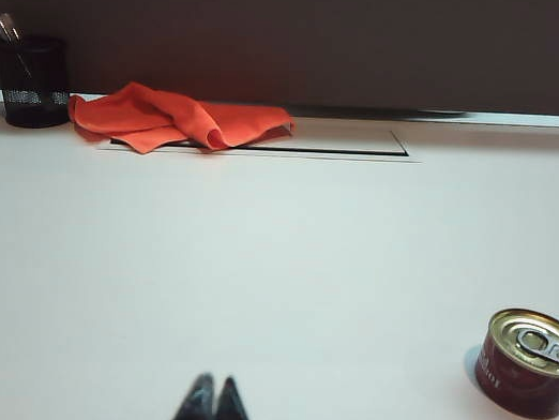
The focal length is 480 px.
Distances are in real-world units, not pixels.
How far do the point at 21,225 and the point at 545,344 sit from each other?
404 millimetres

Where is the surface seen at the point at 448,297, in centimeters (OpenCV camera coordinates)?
(12.8, 6.6, 37.6)

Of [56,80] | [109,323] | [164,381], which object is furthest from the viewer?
[56,80]

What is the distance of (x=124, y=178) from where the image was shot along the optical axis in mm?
508

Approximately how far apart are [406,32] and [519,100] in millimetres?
204

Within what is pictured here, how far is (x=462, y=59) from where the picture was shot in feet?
2.227

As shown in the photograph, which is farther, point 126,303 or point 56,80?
point 56,80

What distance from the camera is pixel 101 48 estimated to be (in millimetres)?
647

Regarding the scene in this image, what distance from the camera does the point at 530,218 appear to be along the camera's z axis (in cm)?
49.8

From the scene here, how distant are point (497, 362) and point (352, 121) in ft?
1.596

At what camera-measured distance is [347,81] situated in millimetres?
689

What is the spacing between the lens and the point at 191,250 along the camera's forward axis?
0.405 metres

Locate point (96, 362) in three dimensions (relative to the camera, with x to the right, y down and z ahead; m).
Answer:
(-0.111, 0.093, 0.295)

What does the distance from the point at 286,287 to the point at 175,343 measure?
0.097m

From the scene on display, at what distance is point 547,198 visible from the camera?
53.9 cm

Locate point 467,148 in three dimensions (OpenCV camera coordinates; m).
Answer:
(0.249, -0.082, 0.655)

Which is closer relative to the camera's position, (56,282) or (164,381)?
(164,381)

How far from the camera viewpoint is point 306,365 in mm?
306

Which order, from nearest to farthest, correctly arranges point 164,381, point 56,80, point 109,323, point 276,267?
point 164,381 < point 109,323 < point 276,267 < point 56,80

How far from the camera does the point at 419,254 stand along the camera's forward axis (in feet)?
1.397

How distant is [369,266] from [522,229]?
0.572 ft

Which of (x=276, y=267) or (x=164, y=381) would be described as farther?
(x=276, y=267)

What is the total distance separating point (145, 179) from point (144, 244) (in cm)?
12.3
